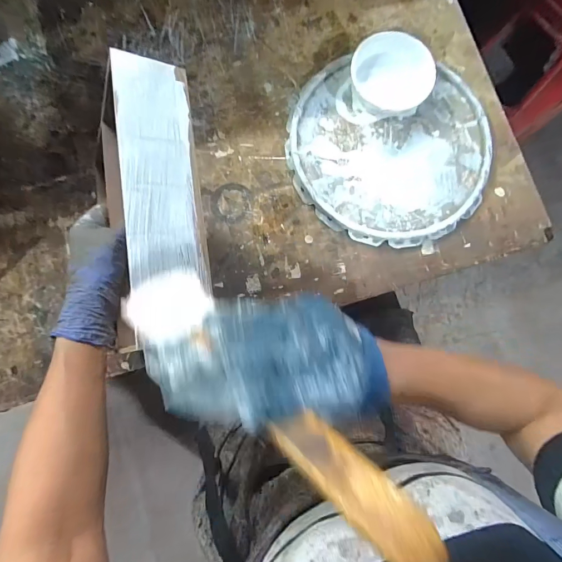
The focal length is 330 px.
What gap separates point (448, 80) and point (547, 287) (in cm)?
91.3

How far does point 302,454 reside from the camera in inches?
5.91

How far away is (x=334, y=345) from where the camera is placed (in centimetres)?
18.6

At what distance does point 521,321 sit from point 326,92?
39.09 inches

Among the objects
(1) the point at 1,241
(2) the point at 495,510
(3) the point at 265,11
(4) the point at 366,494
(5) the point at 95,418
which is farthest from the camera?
(3) the point at 265,11

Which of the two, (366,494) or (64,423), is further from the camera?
(64,423)

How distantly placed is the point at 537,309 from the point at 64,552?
1.314 m

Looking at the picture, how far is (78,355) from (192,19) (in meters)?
0.543

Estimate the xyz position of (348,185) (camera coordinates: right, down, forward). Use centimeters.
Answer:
(9.9, -14.1, 49.2)

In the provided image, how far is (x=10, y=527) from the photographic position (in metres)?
0.214

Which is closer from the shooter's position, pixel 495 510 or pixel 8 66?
pixel 495 510

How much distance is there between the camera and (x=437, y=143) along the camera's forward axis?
1.653ft

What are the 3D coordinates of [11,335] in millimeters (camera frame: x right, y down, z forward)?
(-358, 72, 444)

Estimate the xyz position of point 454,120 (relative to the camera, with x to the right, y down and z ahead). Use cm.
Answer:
(26.7, -24.7, 51.4)

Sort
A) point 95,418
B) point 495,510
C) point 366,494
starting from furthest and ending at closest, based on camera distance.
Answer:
1. point 95,418
2. point 495,510
3. point 366,494

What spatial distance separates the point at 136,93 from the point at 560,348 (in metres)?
1.345

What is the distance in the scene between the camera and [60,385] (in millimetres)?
270

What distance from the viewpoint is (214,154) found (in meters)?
0.496

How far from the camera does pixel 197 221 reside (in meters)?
0.295

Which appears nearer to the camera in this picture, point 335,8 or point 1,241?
point 1,241

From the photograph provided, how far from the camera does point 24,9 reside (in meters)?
0.526

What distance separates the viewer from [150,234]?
27.1 cm

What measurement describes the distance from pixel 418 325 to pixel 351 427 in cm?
73.3
